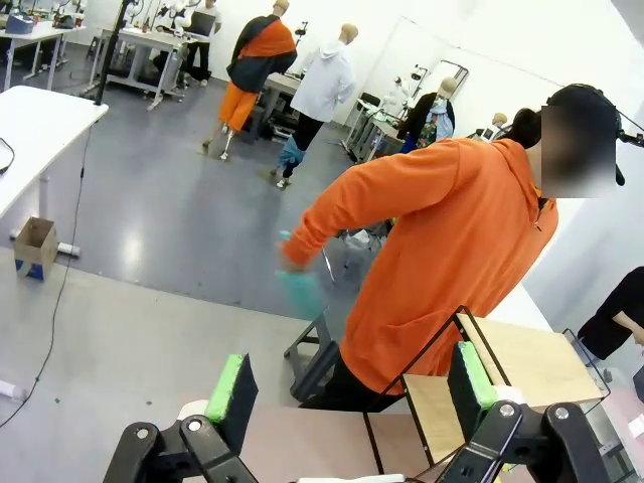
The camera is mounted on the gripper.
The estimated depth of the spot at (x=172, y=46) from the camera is 3401 millimetres.
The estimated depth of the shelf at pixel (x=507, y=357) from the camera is 561 millimetres.
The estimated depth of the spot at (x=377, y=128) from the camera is 4537 millimetres.
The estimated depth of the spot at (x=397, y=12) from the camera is 4932 millimetres.
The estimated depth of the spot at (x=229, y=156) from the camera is 3610 millimetres.
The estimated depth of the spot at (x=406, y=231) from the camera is 761 millimetres.
